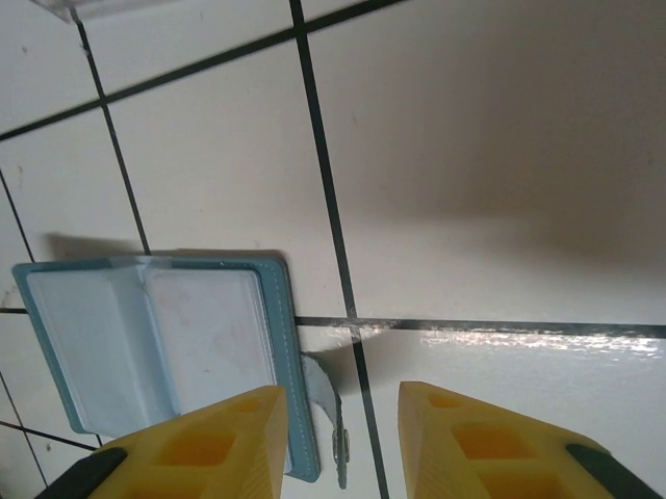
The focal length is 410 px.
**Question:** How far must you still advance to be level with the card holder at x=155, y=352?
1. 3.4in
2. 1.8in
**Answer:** 1

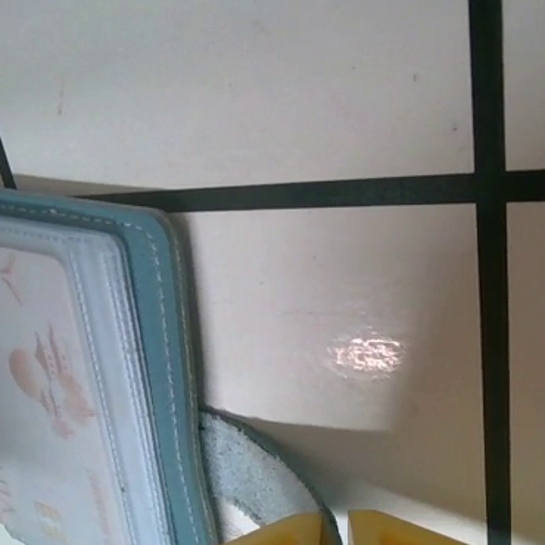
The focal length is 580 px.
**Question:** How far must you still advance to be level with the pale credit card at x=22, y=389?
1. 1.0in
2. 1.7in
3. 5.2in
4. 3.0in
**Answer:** 2

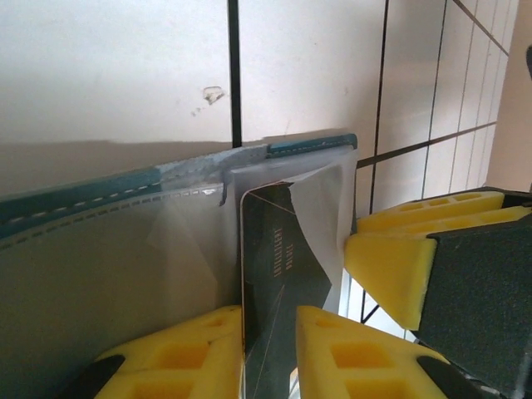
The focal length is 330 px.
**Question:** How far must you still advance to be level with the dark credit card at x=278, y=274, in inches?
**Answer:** 0.4in

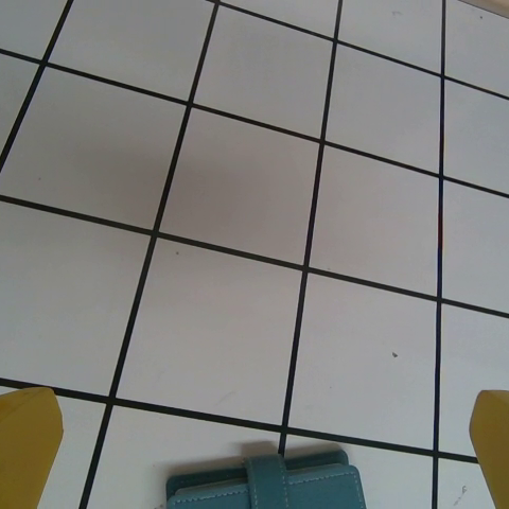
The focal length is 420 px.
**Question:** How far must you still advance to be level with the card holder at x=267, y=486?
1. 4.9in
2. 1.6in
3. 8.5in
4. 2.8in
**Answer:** 4

